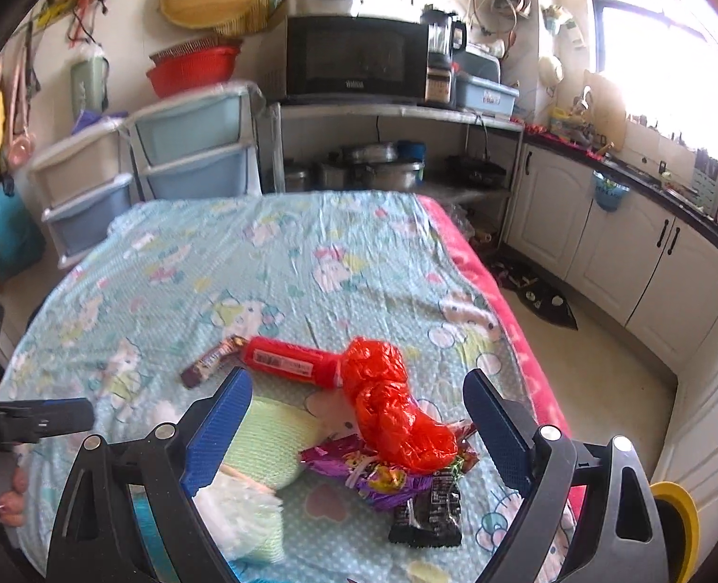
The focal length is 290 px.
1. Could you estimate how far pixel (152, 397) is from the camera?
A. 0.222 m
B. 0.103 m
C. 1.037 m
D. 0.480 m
A. 0.222 m
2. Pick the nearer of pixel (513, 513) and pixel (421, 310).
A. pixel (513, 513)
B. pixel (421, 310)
A. pixel (513, 513)
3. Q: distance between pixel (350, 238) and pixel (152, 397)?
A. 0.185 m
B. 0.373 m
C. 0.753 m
B. 0.373 m
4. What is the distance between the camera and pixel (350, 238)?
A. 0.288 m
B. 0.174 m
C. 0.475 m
C. 0.475 m
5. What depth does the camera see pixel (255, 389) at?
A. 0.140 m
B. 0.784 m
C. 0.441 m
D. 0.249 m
D. 0.249 m
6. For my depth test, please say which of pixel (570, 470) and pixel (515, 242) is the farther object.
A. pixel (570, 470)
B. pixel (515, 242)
B. pixel (515, 242)
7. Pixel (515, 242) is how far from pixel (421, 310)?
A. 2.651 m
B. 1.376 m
B. 1.376 m
